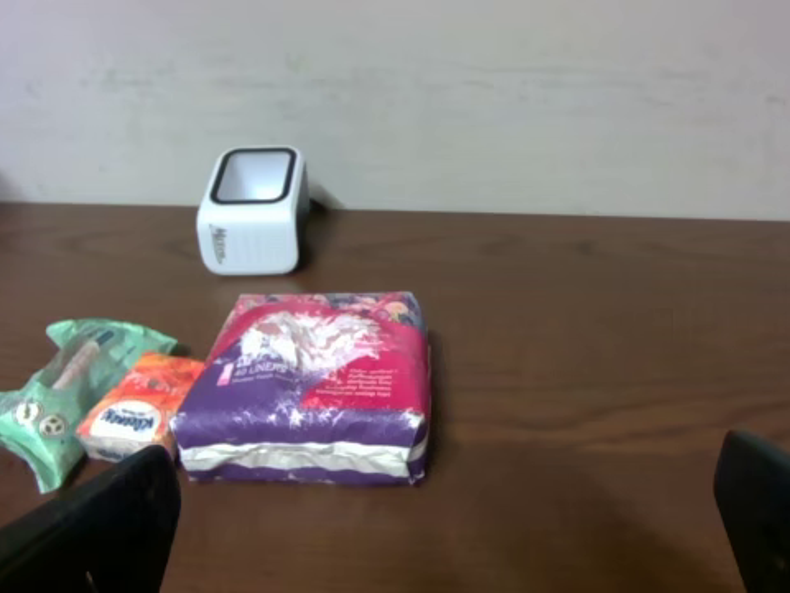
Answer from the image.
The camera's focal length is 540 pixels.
- left or right of the gripper, the teal packet?
= left
- How much farther forward along the gripper's axis is the teal packet than the fingertips? Use cm. Number only.
= 16.0
